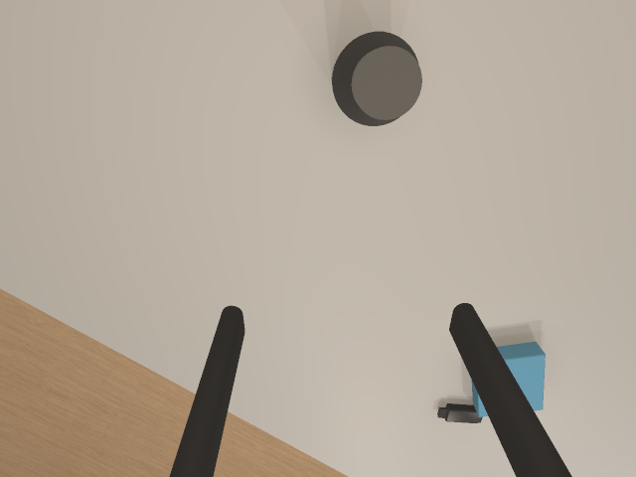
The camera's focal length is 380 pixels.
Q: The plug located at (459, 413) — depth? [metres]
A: about 0.436 m
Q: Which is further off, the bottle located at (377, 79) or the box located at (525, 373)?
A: the box
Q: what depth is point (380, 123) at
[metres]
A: about 0.213 m
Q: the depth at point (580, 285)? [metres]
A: about 0.376 m
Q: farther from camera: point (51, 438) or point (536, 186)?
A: point (51, 438)
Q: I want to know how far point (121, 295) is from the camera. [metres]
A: about 0.397 m
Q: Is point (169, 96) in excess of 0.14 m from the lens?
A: yes
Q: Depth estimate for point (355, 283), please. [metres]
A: about 0.383 m
